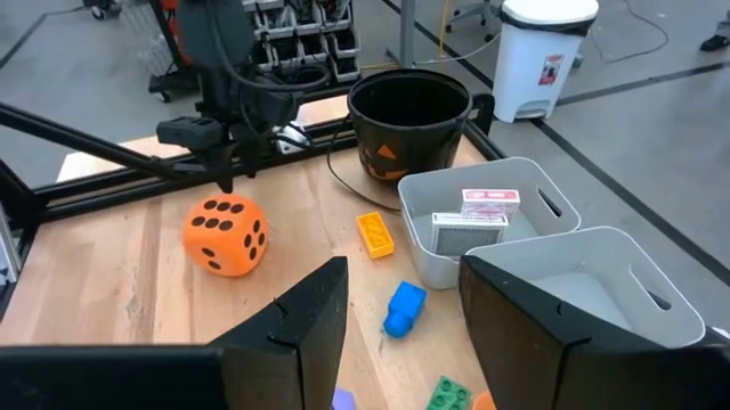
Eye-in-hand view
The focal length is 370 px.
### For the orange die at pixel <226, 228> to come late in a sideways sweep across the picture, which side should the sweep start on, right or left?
right

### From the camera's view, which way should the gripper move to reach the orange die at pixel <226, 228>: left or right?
left

